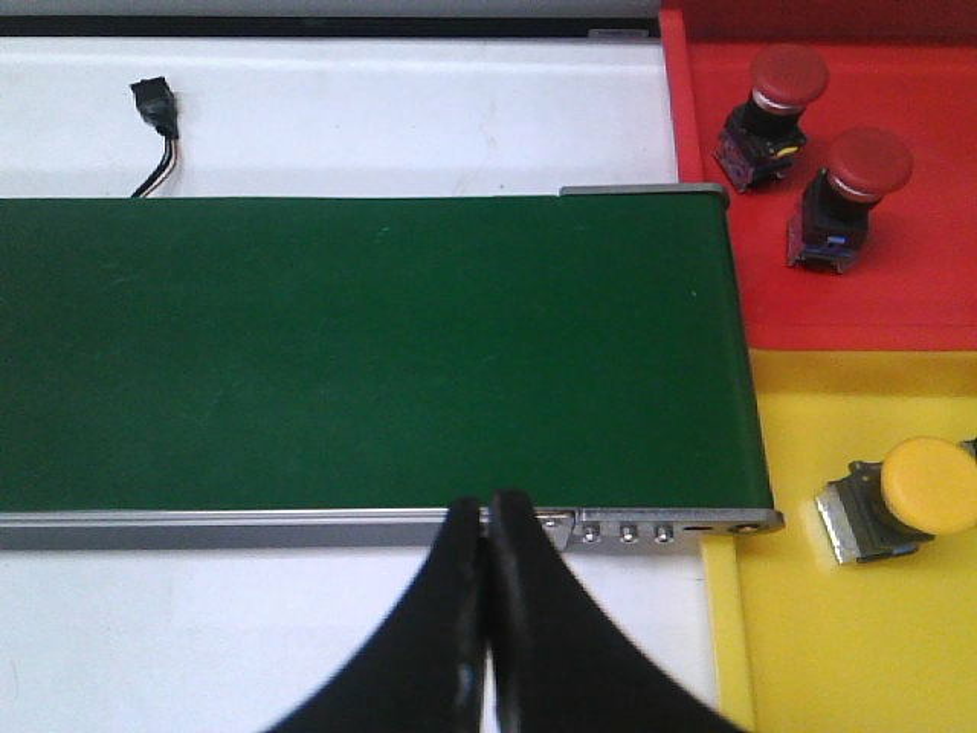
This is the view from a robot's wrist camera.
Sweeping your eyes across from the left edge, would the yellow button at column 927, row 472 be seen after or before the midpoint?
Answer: After.
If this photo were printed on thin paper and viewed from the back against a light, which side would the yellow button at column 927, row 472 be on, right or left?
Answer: Left.
